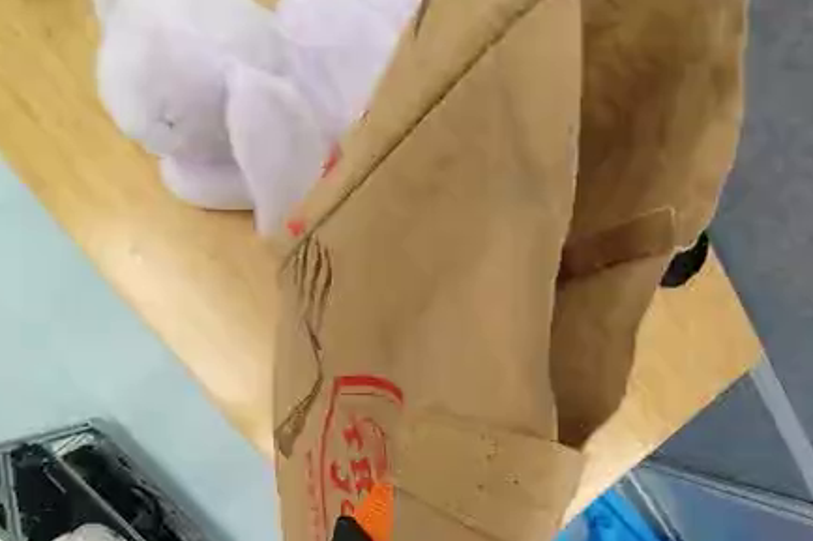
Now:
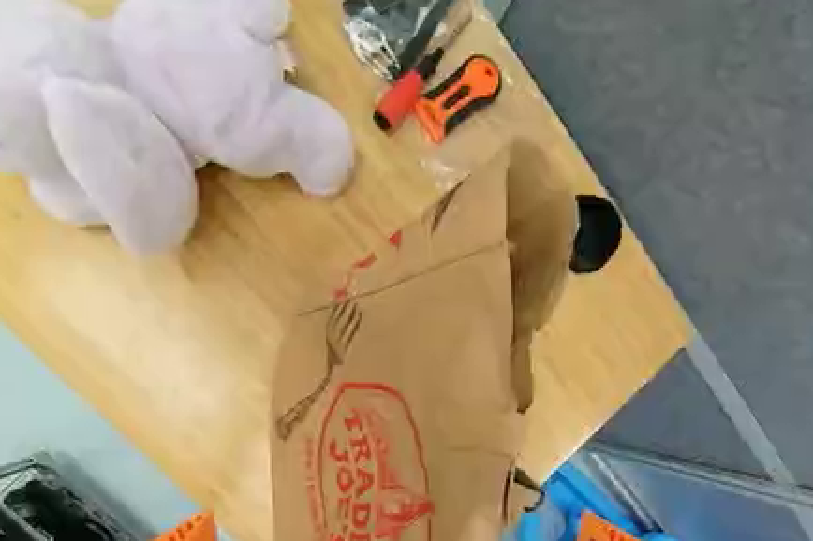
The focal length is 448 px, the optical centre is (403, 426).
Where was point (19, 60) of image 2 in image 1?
[211, 47]
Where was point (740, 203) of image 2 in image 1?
out of view
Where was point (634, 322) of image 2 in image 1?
[707, 340]
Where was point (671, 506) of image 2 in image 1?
[701, 523]
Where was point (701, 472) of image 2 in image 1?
[741, 492]
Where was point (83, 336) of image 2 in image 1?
[194, 314]
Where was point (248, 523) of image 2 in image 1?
hidden
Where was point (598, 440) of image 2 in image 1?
hidden
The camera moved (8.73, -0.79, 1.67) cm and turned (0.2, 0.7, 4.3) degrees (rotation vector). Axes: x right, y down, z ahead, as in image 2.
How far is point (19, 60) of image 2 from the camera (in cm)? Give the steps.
Same point in image 1: (211, 47)
Lens distortion: too large to triangulate
Depth by eye: about 25.4 cm
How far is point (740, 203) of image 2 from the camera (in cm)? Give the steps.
Same point in image 1: out of view, so can't triangulate
Depth by eye: about 47.2 cm
